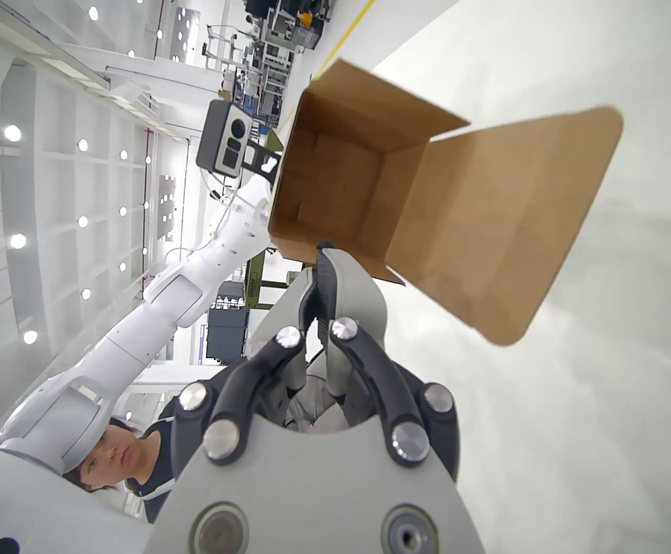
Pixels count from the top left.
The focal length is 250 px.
In the comparison between the point at x=225, y=225 and the point at x=332, y=31, the closer to the camera is the point at x=225, y=225.
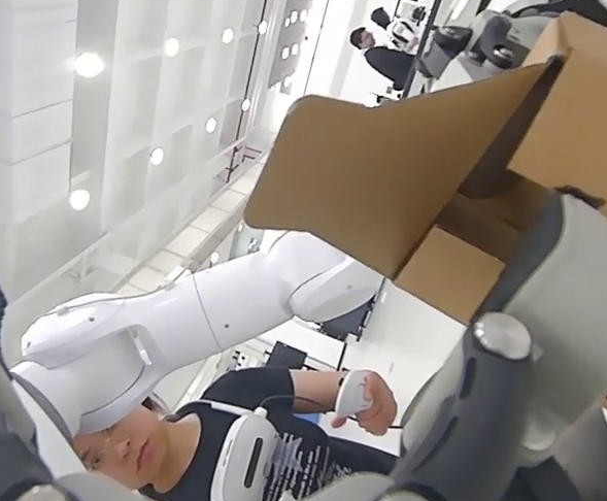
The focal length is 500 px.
In the comparison between the point at x=469, y=438 and the point at x=161, y=249, the closer to the camera is the point at x=469, y=438.
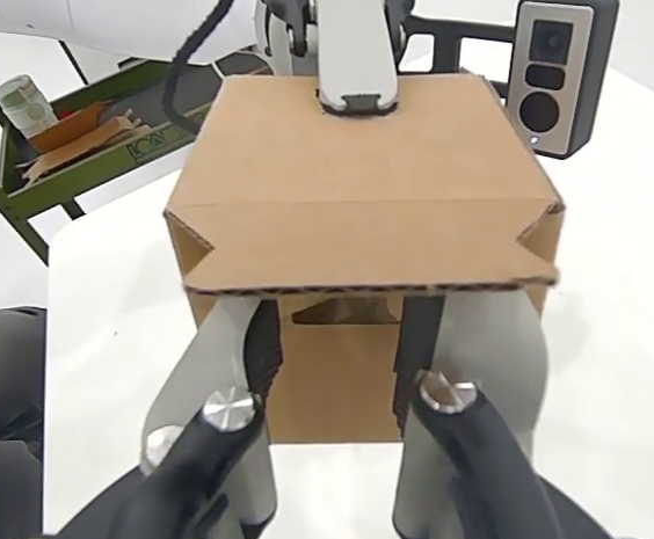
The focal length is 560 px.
In the comparison between the point at x=138, y=351 and the point at x=11, y=480, the closer to the camera is the point at x=138, y=351.
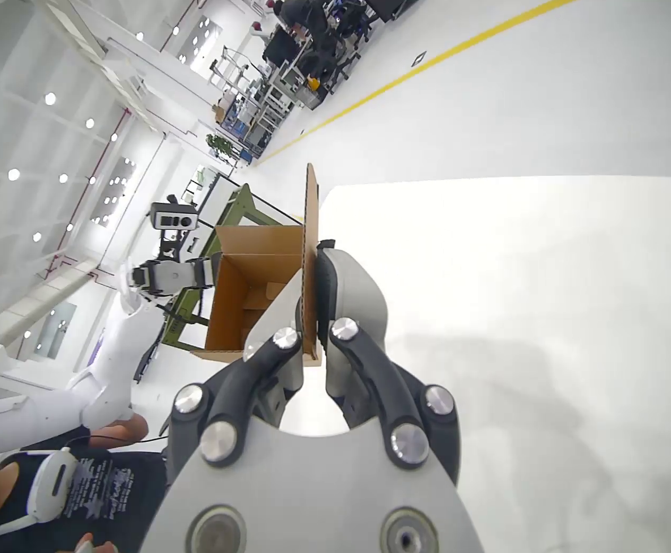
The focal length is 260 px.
In the comparison between the point at x=435, y=195 and the point at x=498, y=271, the closer to the camera is the point at x=498, y=271.
